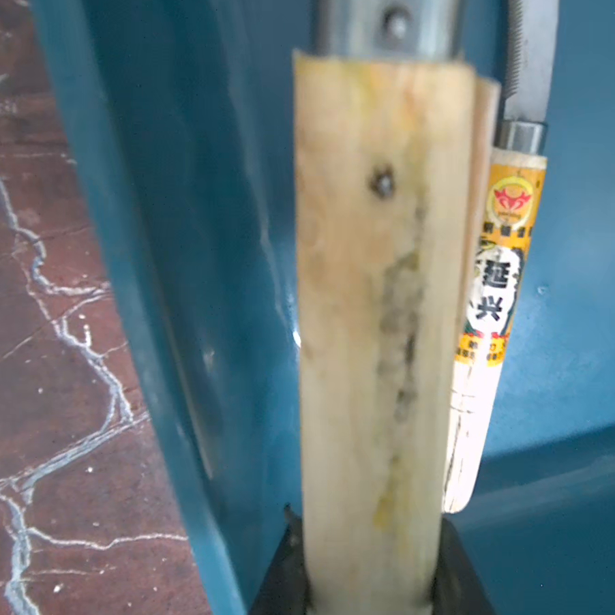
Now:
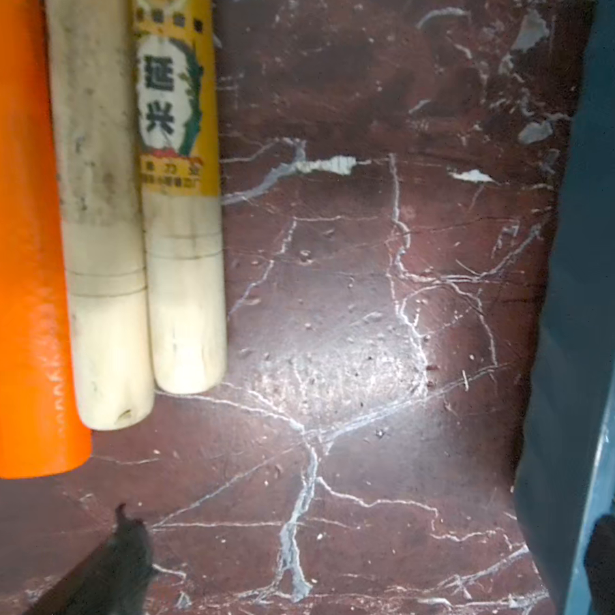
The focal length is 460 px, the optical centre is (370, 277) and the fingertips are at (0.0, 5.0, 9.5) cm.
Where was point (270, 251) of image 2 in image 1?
out of view
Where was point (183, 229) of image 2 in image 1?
out of view
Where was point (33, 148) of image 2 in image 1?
out of view
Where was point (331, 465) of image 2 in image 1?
[41, 513]
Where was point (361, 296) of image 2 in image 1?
[5, 323]
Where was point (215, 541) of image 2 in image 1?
out of view
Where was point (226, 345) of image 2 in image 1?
out of view
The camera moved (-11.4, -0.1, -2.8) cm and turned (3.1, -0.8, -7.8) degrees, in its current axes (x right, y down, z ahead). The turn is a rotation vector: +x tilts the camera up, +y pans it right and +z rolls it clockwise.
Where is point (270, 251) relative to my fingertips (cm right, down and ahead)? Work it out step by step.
Match in image 1: out of view, so can't triangulate
Depth: about 16.7 cm
Right of the camera = (x - centre x) * depth / focal length = (270 - 370) * 16.7 / 460 = -3.6 cm
Down from the camera = (y - centre y) * depth / focal length = (251 - 277) * 16.7 / 460 = -0.9 cm
From the fingertips = (right, down, depth) - fingertips = (-3.6, -0.9, 16.7) - (0.0, 5.0, 9.5) = (-3.6, -5.9, 7.2) cm
Between the fingers? no
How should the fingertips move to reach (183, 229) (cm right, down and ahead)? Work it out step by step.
Match in image 1: out of view, so can't triangulate
Depth: about 14.0 cm
Right of the camera = (x - centre x) * depth / focal length = (183 - 370) * 14.0 / 460 = -5.7 cm
Down from the camera = (y - centre y) * depth / focal length = (229 - 277) * 14.0 / 460 = -1.5 cm
From the fingertips = (right, down, depth) - fingertips = (-5.7, -1.5, 14.0) - (0.0, 5.0, 9.5) = (-5.7, -6.5, 4.5) cm
Between the fingers? no
